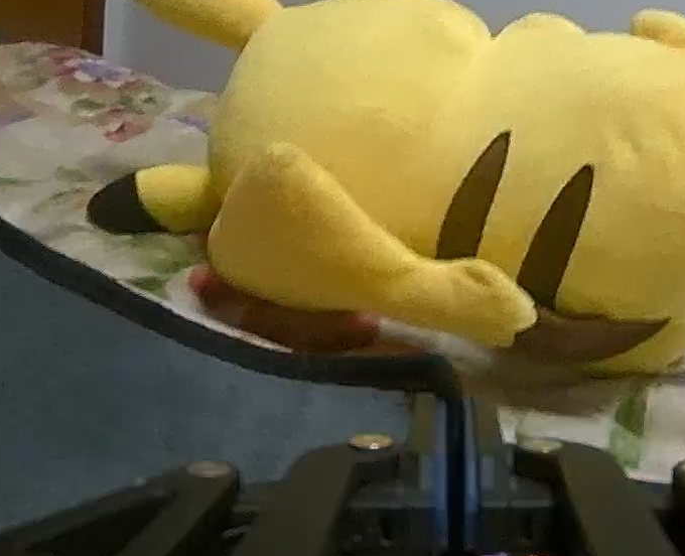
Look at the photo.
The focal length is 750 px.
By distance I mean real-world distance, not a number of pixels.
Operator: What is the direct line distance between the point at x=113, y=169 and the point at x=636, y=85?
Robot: The 3D distance between the point at x=113, y=169 and the point at x=636, y=85 comes to 0.519 meters.
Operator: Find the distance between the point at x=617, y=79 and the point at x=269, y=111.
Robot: The point at x=617, y=79 and the point at x=269, y=111 sit about 0.227 meters from each other.
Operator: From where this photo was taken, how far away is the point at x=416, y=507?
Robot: The depth at the point at x=416, y=507 is 0.095 meters.
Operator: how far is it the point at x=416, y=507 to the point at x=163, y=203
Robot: The straight-line distance between the point at x=416, y=507 and the point at x=163, y=203 is 0.553 meters.
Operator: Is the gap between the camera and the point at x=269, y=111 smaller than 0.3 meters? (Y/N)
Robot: N
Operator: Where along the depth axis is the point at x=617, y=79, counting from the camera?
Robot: The point at x=617, y=79 lies at roughly 0.429 meters from the camera.
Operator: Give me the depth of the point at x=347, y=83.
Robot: The depth of the point at x=347, y=83 is 0.479 meters.
